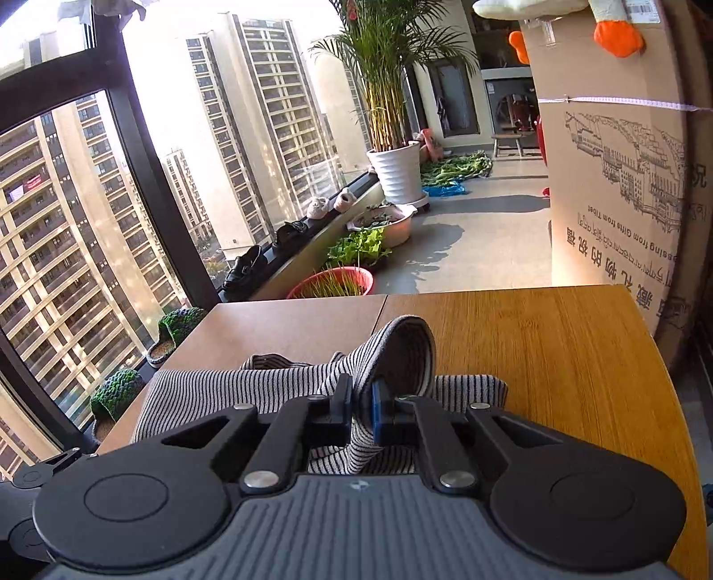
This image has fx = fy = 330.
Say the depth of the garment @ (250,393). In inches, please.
8.5 inches.
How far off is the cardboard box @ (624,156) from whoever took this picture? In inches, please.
16.6 inches.
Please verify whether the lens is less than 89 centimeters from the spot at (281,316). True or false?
True.
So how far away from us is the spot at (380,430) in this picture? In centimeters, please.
9.3 centimeters.
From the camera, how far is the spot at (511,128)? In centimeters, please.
302.9 centimeters.
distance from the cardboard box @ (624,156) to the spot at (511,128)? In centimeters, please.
331.1 centimeters.
